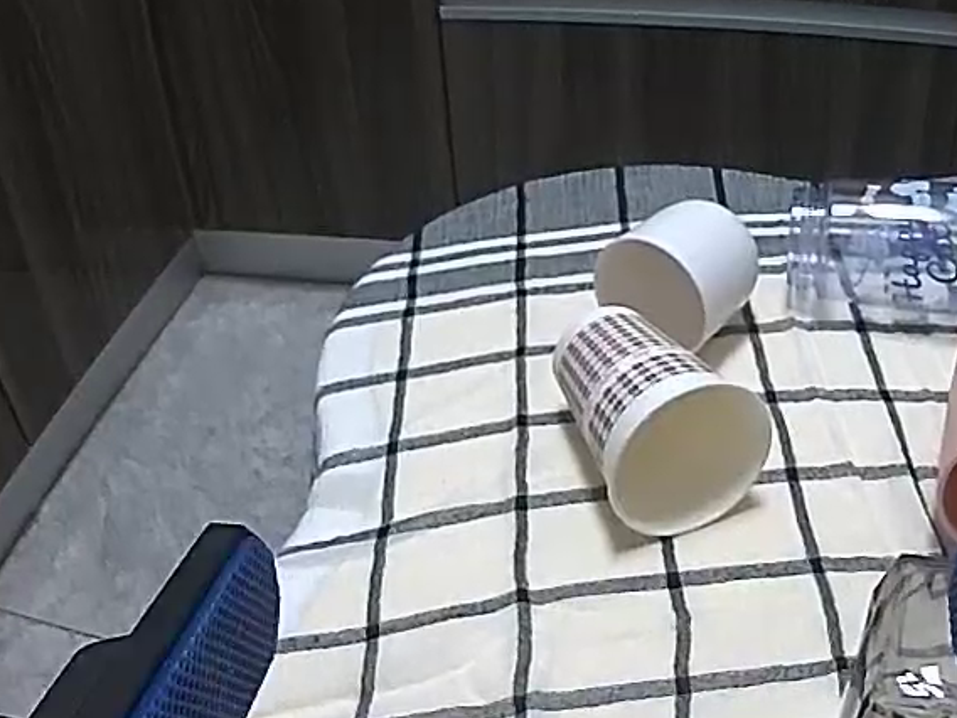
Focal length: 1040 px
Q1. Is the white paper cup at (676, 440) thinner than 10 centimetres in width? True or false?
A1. true

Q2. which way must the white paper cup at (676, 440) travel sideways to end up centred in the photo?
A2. left

